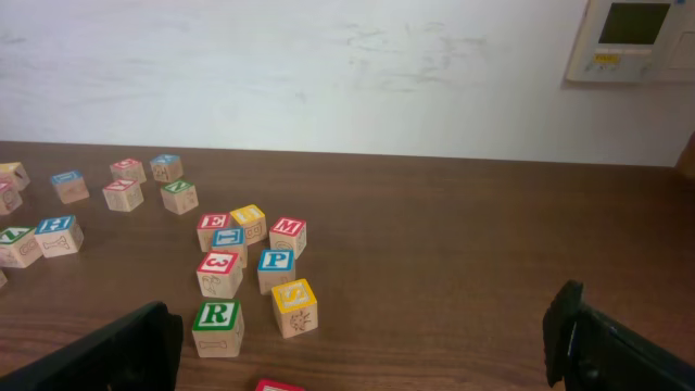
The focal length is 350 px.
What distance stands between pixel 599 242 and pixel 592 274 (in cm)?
7.1

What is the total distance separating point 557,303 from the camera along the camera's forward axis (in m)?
0.089

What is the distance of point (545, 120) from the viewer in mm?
589

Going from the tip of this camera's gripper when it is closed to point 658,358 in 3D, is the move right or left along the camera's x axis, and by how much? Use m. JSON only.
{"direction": "right", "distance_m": 0.057}

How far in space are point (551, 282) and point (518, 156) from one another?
325 millimetres

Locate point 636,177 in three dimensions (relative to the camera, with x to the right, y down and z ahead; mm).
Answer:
(486, -28, 580)

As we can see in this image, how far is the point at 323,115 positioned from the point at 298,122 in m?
0.045

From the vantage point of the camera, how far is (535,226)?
0.445 m

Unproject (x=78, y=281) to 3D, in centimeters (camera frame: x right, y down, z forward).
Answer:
(-25.8, 8.5, 33.8)

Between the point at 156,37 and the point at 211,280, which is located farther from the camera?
the point at 156,37

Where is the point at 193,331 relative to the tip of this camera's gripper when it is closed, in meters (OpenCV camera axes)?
(-0.111, 0.067, 0.164)

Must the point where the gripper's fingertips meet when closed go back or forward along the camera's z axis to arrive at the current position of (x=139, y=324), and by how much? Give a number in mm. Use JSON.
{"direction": "back", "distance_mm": 19}

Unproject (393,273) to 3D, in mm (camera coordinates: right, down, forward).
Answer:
(51, 81, 362)

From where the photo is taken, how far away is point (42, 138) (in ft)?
2.084

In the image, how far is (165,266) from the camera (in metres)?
0.361

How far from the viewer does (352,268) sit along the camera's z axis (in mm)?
367

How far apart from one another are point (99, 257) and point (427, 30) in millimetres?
522

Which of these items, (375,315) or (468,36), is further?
(468,36)

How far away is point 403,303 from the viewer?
0.327 m

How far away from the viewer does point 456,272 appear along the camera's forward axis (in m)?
0.367

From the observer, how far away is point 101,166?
1.839 ft

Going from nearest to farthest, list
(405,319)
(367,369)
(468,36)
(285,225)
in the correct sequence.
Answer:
1. (367,369)
2. (405,319)
3. (285,225)
4. (468,36)

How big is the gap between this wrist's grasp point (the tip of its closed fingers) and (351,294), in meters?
0.247

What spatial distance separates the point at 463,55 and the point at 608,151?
32.0 cm

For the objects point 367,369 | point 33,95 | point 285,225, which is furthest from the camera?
point 33,95

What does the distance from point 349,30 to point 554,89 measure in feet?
1.124

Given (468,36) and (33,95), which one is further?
(33,95)
